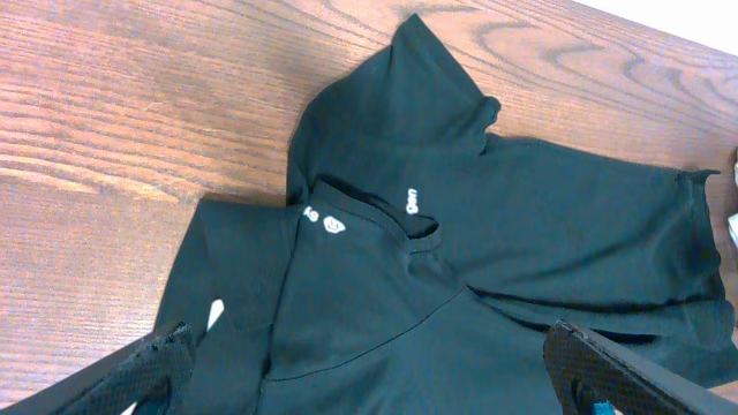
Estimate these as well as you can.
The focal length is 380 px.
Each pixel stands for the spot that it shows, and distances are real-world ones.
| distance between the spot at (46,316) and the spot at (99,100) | 0.17 meters |
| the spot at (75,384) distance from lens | 0.06 meters |
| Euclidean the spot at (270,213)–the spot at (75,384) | 0.27 meters |
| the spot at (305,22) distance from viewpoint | 0.38 meters |
